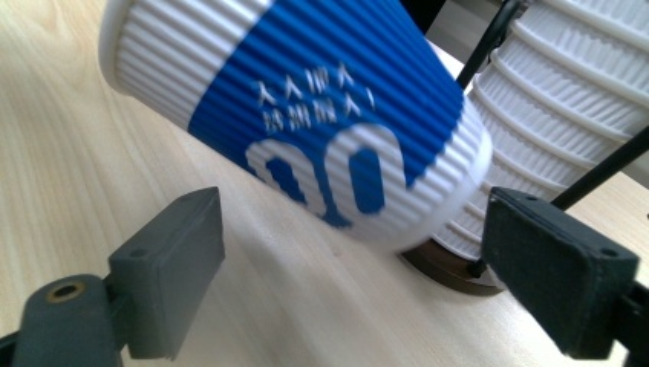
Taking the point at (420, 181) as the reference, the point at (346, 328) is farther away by 0.06 m.
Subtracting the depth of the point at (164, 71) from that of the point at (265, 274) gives 0.08 m.
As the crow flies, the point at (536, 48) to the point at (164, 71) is 0.14 m.
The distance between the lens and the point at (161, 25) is 0.07 m.
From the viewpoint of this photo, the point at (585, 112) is 0.13 m away.
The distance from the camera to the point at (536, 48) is 0.13 m.
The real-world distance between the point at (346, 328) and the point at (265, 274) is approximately 0.04 m.
